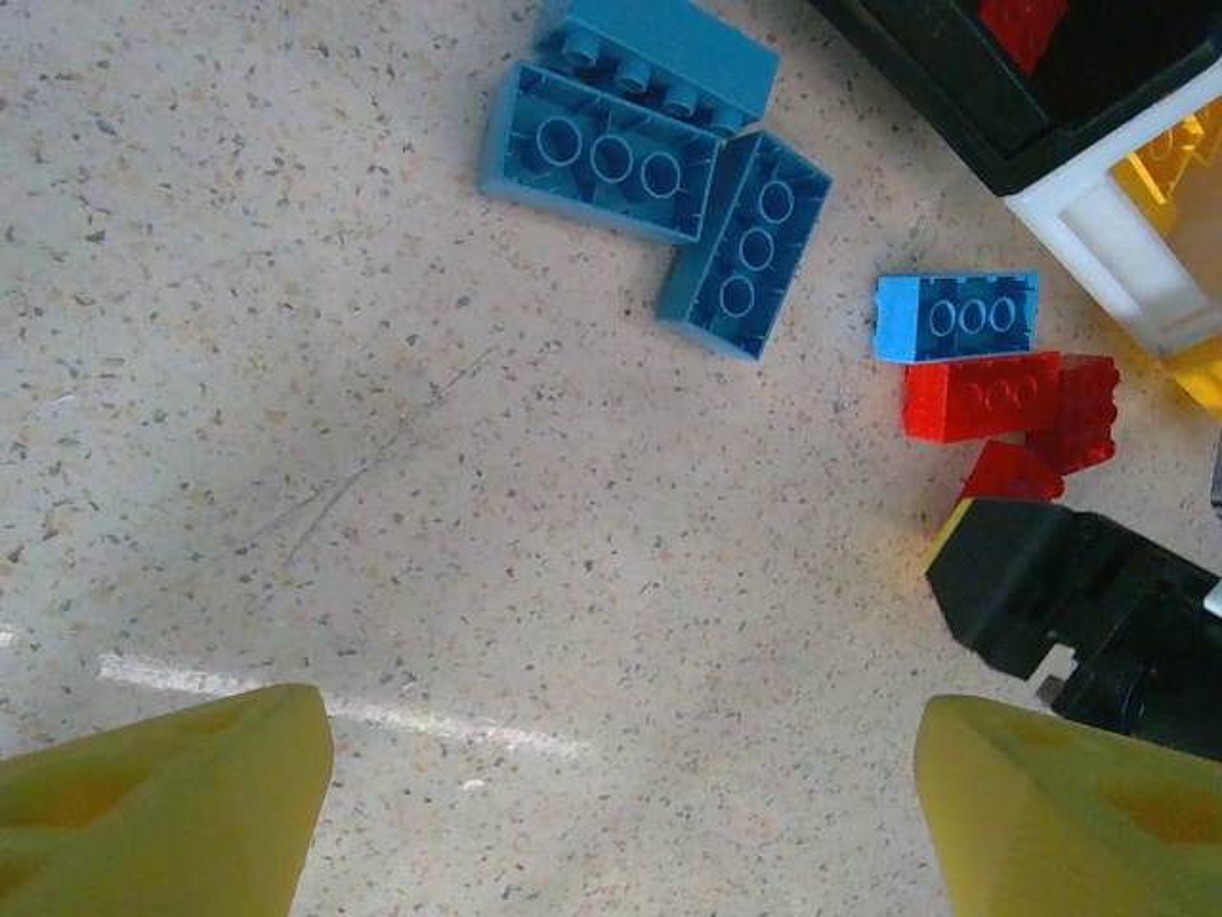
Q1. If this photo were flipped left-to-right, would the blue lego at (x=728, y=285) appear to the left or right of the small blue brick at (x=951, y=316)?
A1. Right.

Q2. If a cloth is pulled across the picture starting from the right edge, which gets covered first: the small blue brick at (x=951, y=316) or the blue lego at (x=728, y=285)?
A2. The small blue brick.

